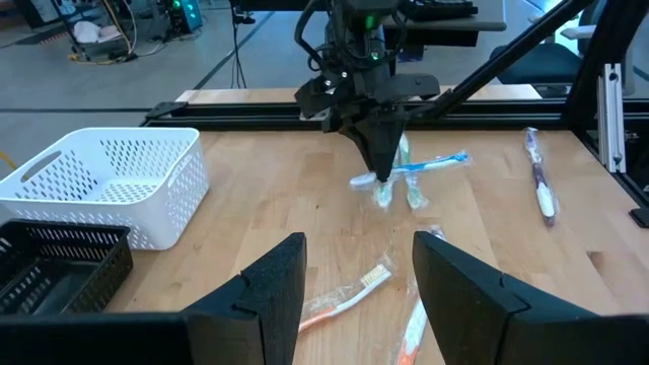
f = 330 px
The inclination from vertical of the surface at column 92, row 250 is 11°.
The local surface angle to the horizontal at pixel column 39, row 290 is 4°.
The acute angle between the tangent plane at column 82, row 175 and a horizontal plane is 86°.
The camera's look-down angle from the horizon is 39°.
